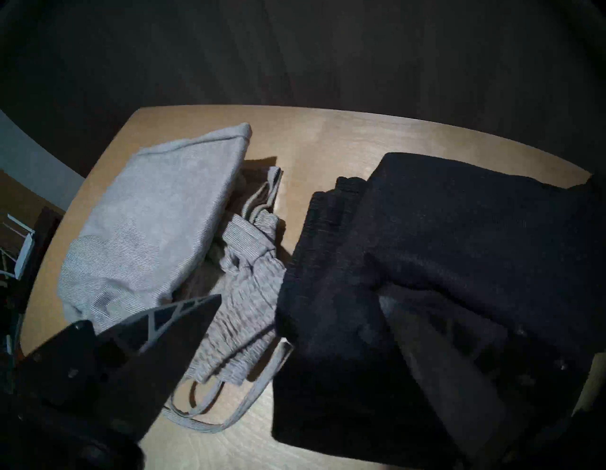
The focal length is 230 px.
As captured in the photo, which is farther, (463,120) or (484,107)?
(463,120)

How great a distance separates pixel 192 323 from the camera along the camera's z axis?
0.273 ft

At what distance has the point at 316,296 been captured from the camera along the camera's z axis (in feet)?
0.516

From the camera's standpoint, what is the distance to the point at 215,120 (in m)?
0.351

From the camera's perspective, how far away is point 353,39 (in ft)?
2.007

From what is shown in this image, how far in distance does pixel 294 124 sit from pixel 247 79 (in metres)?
0.802

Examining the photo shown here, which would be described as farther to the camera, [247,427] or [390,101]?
[390,101]

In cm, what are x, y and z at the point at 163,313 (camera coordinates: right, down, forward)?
(-4.9, 2.9, 7.7)

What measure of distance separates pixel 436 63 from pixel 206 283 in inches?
32.10

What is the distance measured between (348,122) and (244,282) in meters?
0.226

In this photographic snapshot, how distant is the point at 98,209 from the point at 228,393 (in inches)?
9.28

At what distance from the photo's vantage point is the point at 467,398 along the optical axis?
5.1cm

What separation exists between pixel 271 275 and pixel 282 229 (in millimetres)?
69

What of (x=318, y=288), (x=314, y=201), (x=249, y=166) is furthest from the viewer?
(x=249, y=166)

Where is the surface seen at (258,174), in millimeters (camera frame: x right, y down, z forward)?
(-49, -71, 272)

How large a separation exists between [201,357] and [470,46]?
856mm

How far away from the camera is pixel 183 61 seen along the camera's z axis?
89.0 cm

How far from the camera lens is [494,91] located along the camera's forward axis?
1.809 ft

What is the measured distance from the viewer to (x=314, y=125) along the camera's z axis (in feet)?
0.952

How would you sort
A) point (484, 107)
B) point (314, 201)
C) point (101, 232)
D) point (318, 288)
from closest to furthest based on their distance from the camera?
point (318, 288), point (314, 201), point (101, 232), point (484, 107)

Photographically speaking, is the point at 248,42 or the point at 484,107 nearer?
the point at 484,107

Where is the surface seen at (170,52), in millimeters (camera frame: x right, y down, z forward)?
(-564, -793, 852)

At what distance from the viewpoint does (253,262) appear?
0.188m
